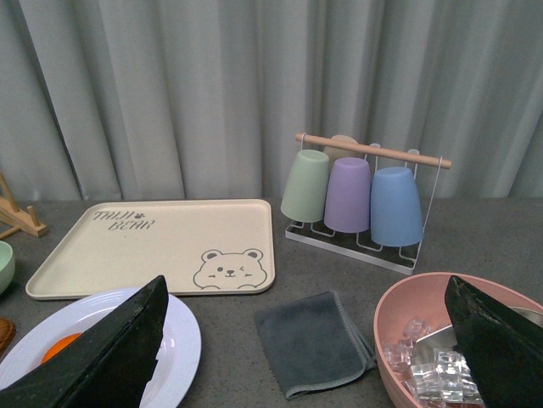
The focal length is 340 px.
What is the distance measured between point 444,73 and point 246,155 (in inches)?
16.99

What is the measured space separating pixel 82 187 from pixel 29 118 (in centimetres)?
16.6

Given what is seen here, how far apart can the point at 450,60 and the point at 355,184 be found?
36.0 cm

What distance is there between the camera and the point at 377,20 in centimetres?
60.8

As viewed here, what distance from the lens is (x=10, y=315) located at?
47.7 cm

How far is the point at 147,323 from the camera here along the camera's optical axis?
86 mm

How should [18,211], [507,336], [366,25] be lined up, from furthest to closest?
[18,211] > [366,25] > [507,336]

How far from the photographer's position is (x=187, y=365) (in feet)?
1.230

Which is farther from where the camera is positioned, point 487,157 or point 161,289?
point 487,157

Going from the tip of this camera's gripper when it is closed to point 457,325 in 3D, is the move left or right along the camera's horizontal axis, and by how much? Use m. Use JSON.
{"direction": "right", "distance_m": 0.044}

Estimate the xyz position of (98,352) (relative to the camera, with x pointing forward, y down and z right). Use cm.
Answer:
(6.9, 3.0, -3.6)

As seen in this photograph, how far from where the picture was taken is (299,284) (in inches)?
20.83

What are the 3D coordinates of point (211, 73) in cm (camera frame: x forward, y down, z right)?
(62.1, -24.8, -11.1)

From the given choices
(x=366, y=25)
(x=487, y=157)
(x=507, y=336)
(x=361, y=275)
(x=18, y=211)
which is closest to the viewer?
(x=507, y=336)

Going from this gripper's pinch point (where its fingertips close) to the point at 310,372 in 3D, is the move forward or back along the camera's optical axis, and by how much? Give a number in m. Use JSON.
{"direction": "forward", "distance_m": 0.288}

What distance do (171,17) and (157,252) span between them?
0.411 metres

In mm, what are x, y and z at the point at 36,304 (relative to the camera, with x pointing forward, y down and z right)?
(495, 143, -348)

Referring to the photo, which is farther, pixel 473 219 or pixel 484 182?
pixel 484 182

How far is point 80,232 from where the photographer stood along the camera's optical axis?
649 millimetres

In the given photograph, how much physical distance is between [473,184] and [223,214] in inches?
22.70

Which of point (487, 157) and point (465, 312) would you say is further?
point (487, 157)

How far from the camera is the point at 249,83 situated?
25.57 inches

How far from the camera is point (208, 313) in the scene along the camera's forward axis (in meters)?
0.478

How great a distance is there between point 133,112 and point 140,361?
652 mm

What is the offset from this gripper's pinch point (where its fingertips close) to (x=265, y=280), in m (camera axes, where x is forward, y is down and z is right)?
(0.432, 0.090, -0.018)

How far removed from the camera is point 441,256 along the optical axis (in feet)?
1.932

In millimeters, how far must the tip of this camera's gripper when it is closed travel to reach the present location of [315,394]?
334
